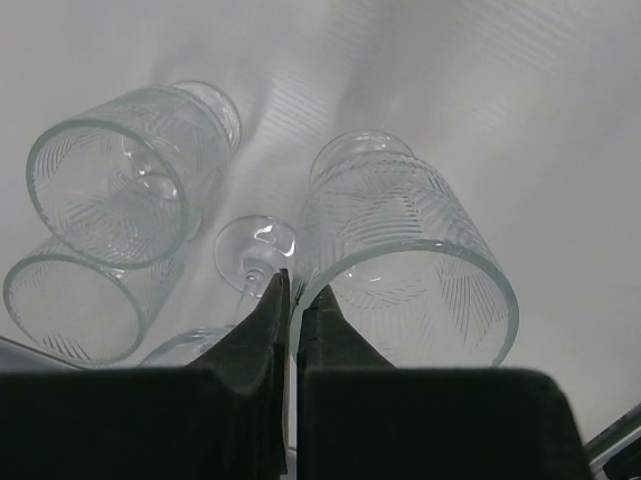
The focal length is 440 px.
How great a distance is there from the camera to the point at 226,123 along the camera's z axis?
27.1 cm

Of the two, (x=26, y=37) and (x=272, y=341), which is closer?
(x=272, y=341)

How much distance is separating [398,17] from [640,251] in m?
0.231

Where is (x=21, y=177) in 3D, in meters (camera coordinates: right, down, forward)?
(-0.208, -0.044, 0.307)

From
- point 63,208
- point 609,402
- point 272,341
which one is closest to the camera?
point 272,341

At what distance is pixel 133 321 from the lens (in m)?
0.221

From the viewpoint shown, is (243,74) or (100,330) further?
(243,74)

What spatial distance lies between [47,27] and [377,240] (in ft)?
0.843

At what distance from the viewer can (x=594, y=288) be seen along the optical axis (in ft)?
1.037

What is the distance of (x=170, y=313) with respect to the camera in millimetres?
357

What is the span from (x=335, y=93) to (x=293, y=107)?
0.088ft

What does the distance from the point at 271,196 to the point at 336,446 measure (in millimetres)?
274

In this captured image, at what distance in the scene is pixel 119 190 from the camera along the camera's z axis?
0.723ft

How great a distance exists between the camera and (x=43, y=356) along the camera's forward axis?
15.71 inches

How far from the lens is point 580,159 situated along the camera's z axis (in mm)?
270

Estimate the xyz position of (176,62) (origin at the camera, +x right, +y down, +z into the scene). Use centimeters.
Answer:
(-8.6, -10.6, 26.1)

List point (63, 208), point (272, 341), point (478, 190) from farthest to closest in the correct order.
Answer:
point (478, 190), point (63, 208), point (272, 341)

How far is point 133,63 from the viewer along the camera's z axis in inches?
10.36

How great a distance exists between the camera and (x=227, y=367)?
0.079 meters

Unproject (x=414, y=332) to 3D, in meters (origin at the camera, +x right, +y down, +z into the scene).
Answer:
(0.035, 0.035, 0.163)

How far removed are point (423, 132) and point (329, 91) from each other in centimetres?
6.3

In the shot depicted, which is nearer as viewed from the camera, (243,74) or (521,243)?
(243,74)
